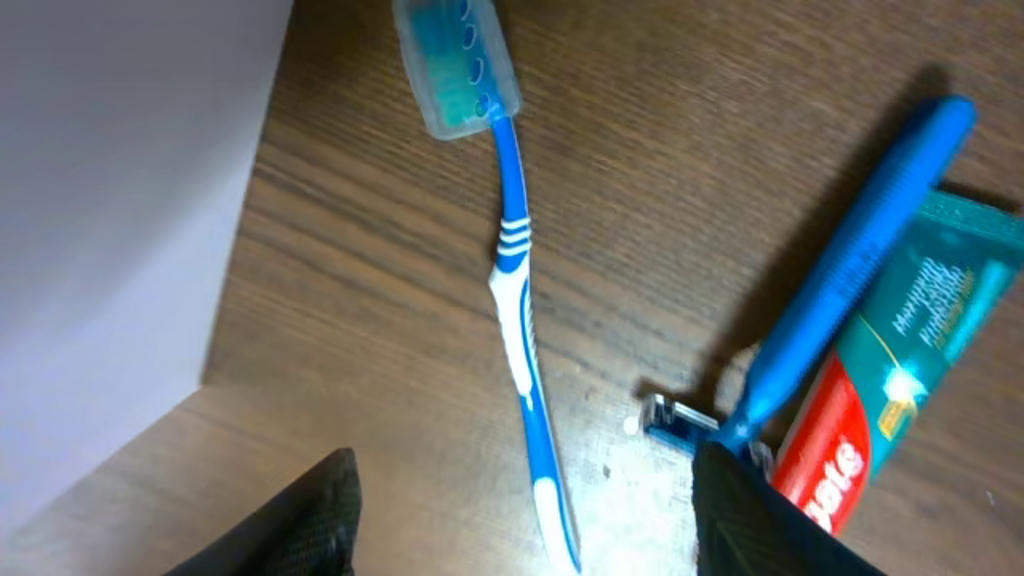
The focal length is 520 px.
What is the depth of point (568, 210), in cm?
14.7
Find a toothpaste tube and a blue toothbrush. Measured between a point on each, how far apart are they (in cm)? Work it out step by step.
Toothpaste tube: pixel (948, 272), depth ≈ 13.2 cm
Blue toothbrush: pixel (456, 58), depth ≈ 13.2 cm
Gap across the image ≈ 13.7 cm
Depth gap = 13.2 - 13.2 = 0.0 cm
Distance = √(gap across the image² + depth gap²) = √(13.7² + 0.0²) = 13.7 cm
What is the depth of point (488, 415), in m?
0.168
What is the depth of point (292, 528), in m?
0.068
